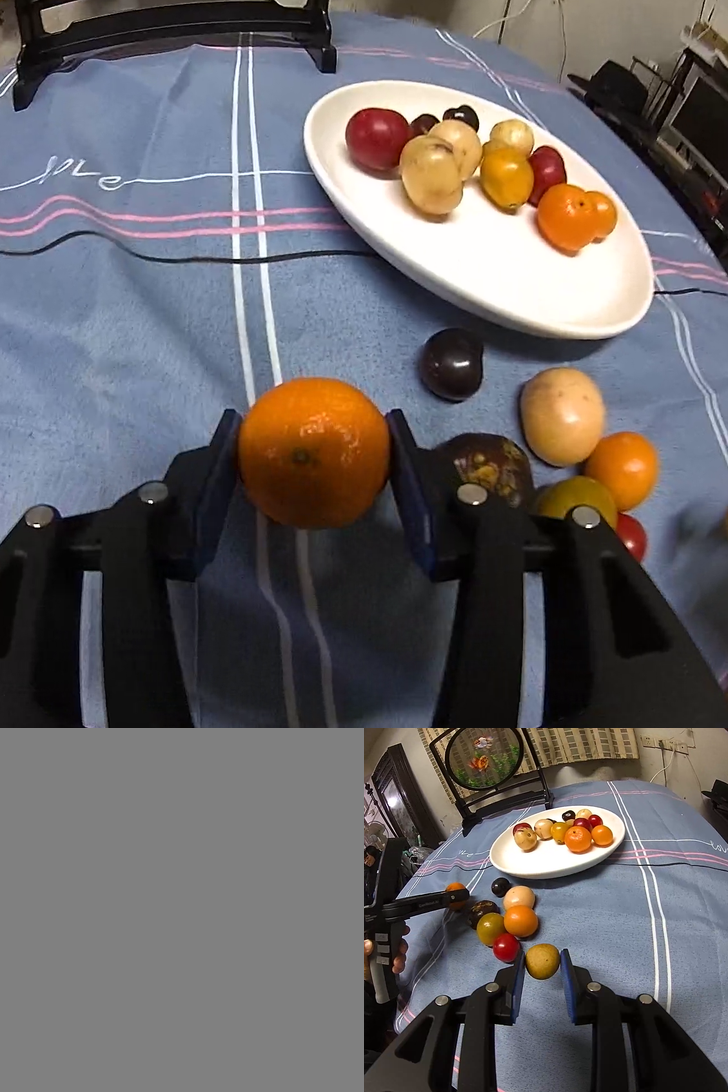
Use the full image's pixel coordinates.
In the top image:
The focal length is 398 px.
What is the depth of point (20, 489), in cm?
11.5
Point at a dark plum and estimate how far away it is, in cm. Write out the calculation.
Location: (451, 364)
Edges: (449, 402), (451, 327)
Size in the image = √((451 - 449)² + (402 - 327)²) = 75 px
Real size ≈ 3.2 cm
Distance from the camera = focal length · real size / size in the image = 398 · 3.2 / 75 = 17.0 cm
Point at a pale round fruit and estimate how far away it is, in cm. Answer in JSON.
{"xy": [561, 415], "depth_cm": 14.0}
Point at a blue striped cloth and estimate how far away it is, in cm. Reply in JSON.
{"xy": [54, 321], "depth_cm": 15.0}
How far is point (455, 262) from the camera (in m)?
0.207
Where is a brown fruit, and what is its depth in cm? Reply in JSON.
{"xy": [489, 467], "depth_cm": 12.6}
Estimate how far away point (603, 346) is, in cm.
19.2
